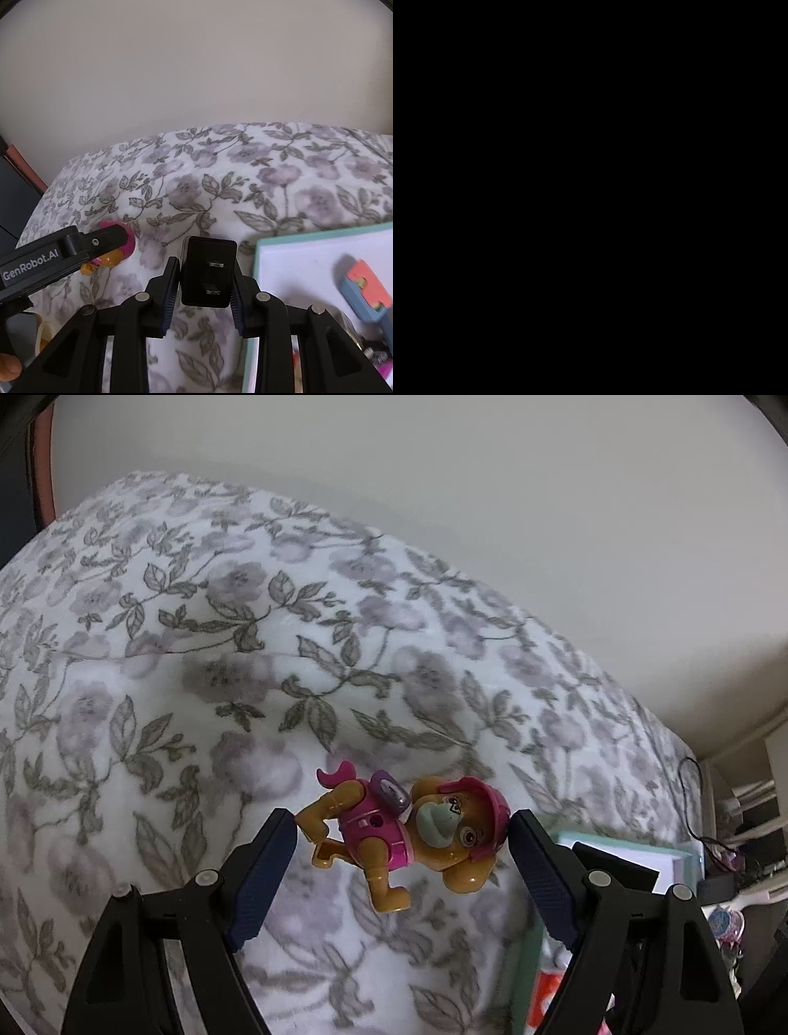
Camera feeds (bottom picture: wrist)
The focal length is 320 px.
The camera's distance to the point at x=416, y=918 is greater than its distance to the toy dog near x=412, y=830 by 3.0 in.
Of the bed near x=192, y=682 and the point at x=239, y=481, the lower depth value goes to the bed near x=192, y=682.
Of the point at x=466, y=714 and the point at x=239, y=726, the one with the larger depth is the point at x=466, y=714.
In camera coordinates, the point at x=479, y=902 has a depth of 7.7 in.
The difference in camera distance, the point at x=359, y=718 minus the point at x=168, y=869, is 3.5 in.
